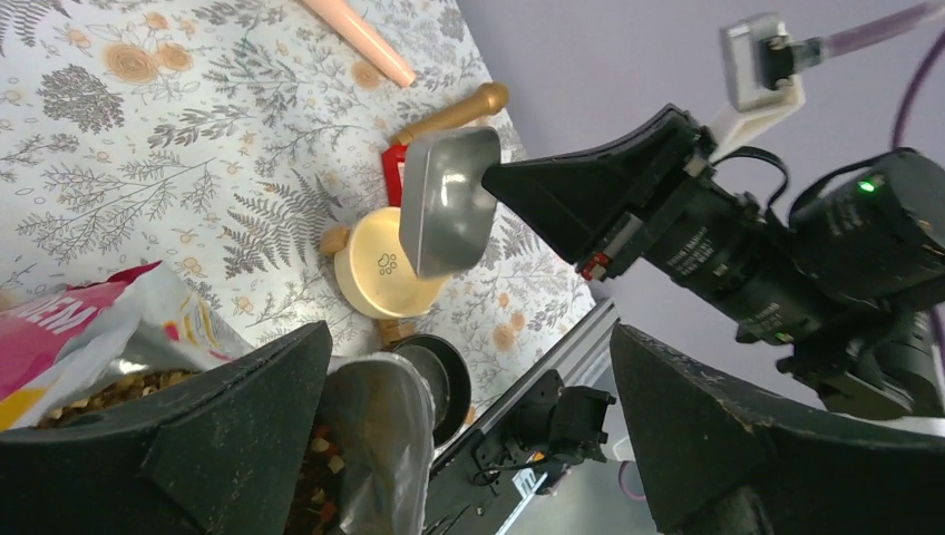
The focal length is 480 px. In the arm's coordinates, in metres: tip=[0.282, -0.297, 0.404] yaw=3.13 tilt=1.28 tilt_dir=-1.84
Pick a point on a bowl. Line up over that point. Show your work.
Bowl: at (388, 294)
Spot straight below the gripper: (196, 392)
Gap right in the image ≈ 0.176 m
Gap up in the image ≈ 0.118 m
Image right, in the arm's axes = (cos(yaw), sin(yaw)) = (cos(3.13), sin(3.13)) = (-1.000, 0.012)
Image up, in the arm's axes = (-sin(yaw), cos(yaw)) = (-0.012, -1.000)
Move = gap right × image right + gap up × image up = 0.176 × (-1.000, 0.012) + 0.118 × (-0.012, -1.000) = (-0.177, -0.116) m
Goal = tip + move = (0.282, -0.297) + (-0.177, -0.116) = (0.105, -0.413) m
Distance to move = √((-0.177)² + (-0.116)²) = 0.212 m
Lined up already (within 0.02 m)? 0.212 ≥ 0.02, so no
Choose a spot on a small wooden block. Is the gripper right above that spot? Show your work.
Small wooden block: at (335, 234)
Spot straight below the gripper: (196, 392)
Gap right in the image ≈ 0.099 m
Gap up in the image ≈ 0.167 m
Image right, in the arm's axes = (cos(yaw), sin(yaw)) = (cos(3.13), sin(3.13)) = (-1.000, 0.012)
Image up, in the arm's axes = (-sin(yaw), cos(yaw)) = (-0.012, -1.000)
Move = gap right × image right + gap up × image up = 0.099 × (-1.000, 0.012) + 0.167 × (-0.012, -1.000) = (-0.101, -0.166) m
Goal = tip + move = (0.282, -0.297) + (-0.101, -0.166) = (0.181, -0.463) m
Distance to move = √((-0.101)² + (-0.166)²) = 0.194 m
Lined up (within 0.02 m)? 0.194 ≥ 0.02, so no
